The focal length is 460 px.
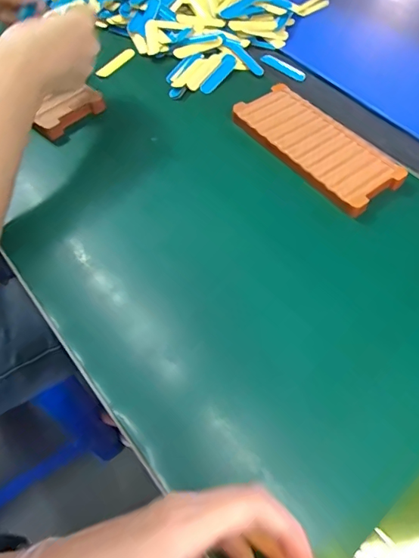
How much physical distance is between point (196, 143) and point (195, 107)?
72mm

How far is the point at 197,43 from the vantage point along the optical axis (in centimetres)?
55.4

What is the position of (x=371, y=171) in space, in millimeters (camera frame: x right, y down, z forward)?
(153, -102, 417)

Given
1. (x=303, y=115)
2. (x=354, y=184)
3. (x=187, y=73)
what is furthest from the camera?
(x=187, y=73)

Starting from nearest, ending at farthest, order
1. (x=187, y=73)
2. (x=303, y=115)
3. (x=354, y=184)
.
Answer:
1. (x=354, y=184)
2. (x=303, y=115)
3. (x=187, y=73)

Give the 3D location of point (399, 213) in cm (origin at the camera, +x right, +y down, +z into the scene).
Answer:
(17.5, -6.1, 41.0)

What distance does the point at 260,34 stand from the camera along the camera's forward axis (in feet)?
1.84

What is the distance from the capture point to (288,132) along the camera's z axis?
0.45m

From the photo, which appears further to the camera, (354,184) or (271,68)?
(271,68)

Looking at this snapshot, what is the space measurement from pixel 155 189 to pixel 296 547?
308 millimetres

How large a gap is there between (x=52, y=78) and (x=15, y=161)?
0.07 m

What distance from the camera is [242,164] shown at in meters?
0.43

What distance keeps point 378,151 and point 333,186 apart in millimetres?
71

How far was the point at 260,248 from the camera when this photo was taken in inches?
16.63

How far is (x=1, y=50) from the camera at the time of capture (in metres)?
0.36

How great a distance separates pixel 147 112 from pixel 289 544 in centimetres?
41.8

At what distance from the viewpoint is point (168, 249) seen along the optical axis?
1.398ft

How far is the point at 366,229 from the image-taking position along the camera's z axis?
41.3 centimetres

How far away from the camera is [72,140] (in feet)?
1.56

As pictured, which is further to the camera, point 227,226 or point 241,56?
point 241,56

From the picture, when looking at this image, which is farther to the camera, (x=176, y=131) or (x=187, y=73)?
(x=187, y=73)

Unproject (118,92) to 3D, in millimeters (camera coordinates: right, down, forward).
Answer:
(-106, -217, 518)

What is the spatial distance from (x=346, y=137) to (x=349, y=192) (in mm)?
75
